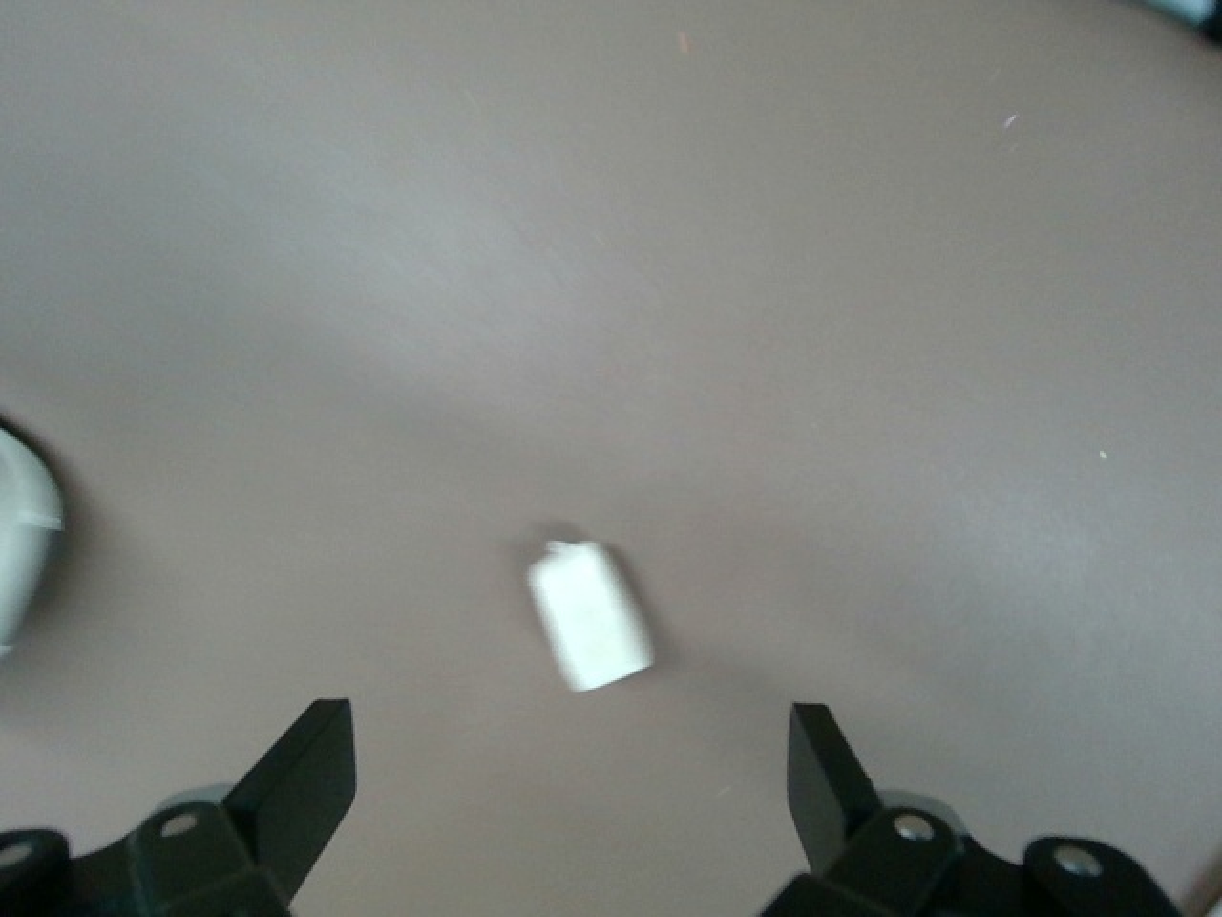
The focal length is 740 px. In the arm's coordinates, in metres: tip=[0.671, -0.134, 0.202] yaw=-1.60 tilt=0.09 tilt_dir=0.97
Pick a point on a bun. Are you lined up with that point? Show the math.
Bun: at (592, 616)
Spot straight below the gripper: (628, 575)
Offset right in the image ≈ -0.017 m
Offset up in the image ≈ -0.020 m
Image right, in the arm's axes = (cos(yaw), sin(yaw)) = (cos(-1.60), sin(-1.60)) = (-0.029, -1.000)
Image up, in the arm's axes = (-sin(yaw), cos(yaw)) = (1.000, -0.029)
Move = offset right · image right + offset up · image up = -0.017 · (-0.029, -1.000) + (-0.020) · (1.000, -0.029) = (-0.020, 0.018) m
Target = tip + move = (0.671, -0.134) + (-0.020, 0.018) = (0.651, -0.116) m
Length of the move = √((-0.020)² + 0.018²) = 0.027 m
Lined up (within 0.02 m)? 0.027 ≥ 0.02, so no
